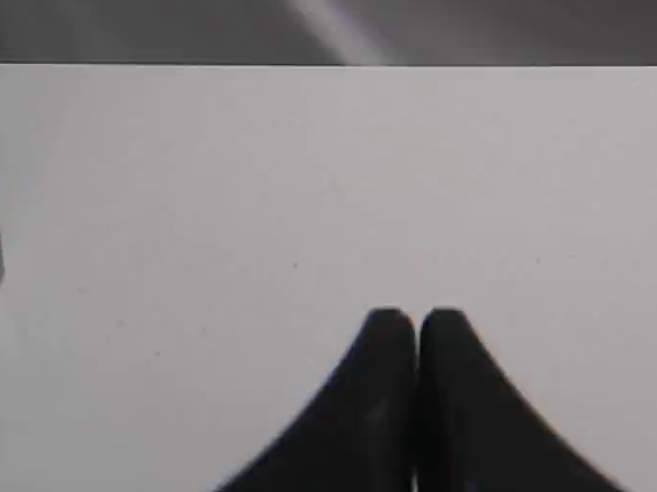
Of the surface at x=495, y=317 and the surface at x=419, y=227, the more remote from the camera is the surface at x=419, y=227.
In terms of distance to the camera, between the surface at x=27, y=157 and the surface at x=473, y=313 the larger belongs to the surface at x=27, y=157.
As far as I can tell, the surface at x=22, y=152 is 609 mm from the camera.
The surface at x=327, y=85 lies at roughly 699 mm from the camera.
As far as I can tell, the surface at x=512, y=327 is 446 mm from the camera.
